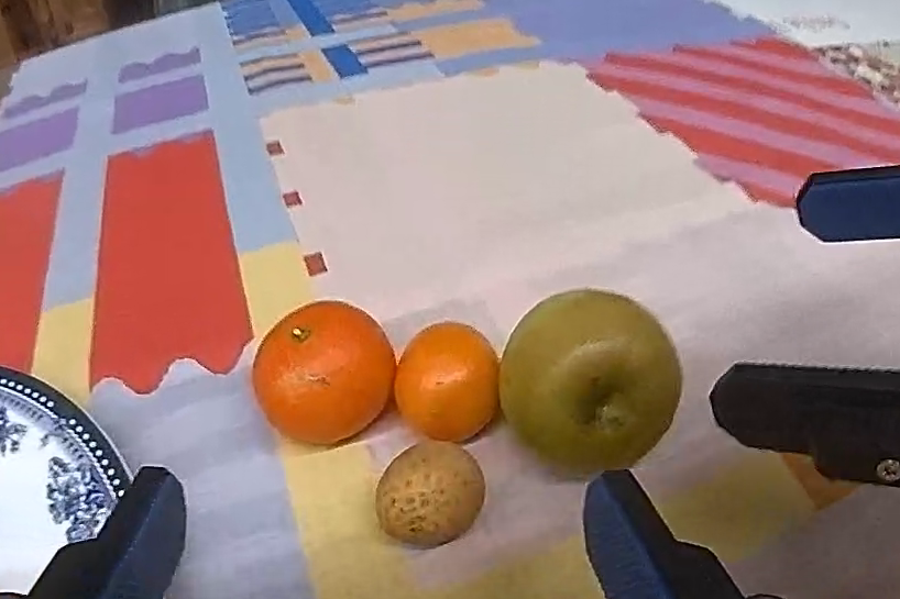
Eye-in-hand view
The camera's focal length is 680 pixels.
(1) Which is larger in real life: the yellow-green pear or the small brown fruit at (428, 494)?
Solution: yellow-green pear
(2) Someone wants to drag the yellow-green pear to the small brown fruit at (428, 494). Do they drag it right or left in the picture?
Solution: left
(3) If you start at the small brown fruit at (428, 494) and move toward the yellow-green pear in the picture, do you go down or up?
Solution: up
